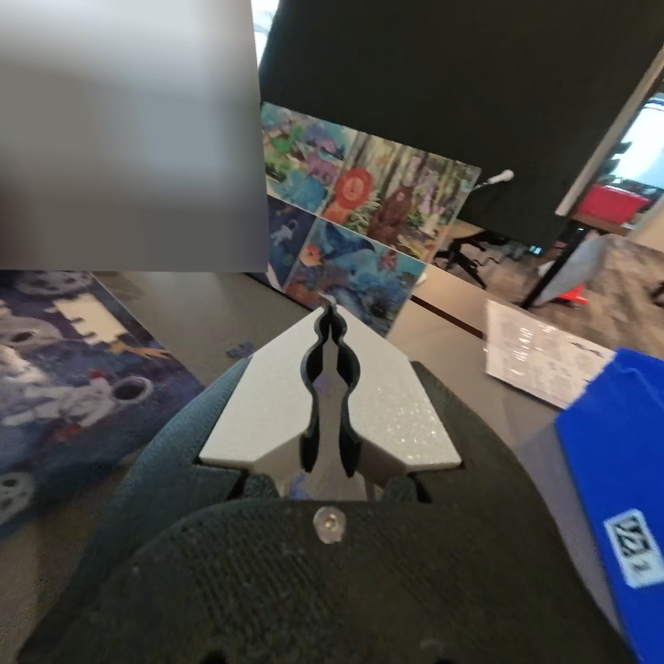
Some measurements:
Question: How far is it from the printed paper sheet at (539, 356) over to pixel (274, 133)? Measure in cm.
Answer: 47.7

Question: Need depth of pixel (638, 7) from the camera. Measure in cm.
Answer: 24.6

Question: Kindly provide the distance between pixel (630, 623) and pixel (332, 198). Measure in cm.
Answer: 43.1

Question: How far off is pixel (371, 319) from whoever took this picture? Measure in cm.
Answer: 33.1

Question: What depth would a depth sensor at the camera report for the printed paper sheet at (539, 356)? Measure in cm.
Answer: 39.6

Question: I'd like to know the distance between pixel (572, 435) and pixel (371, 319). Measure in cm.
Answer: 22.8

